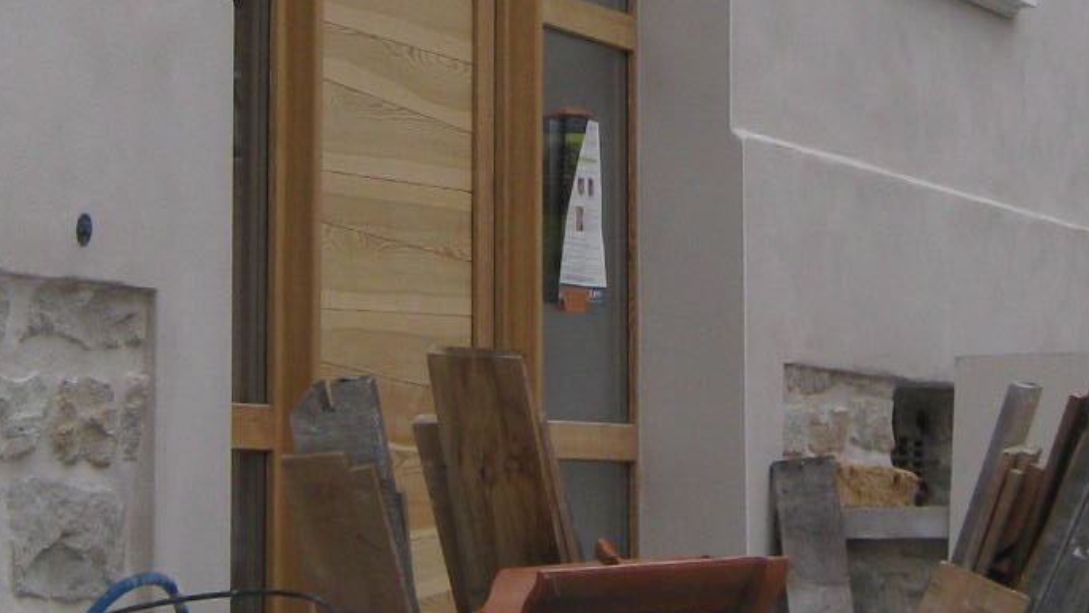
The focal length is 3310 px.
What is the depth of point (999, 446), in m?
5.449
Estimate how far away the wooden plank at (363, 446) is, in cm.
522.3
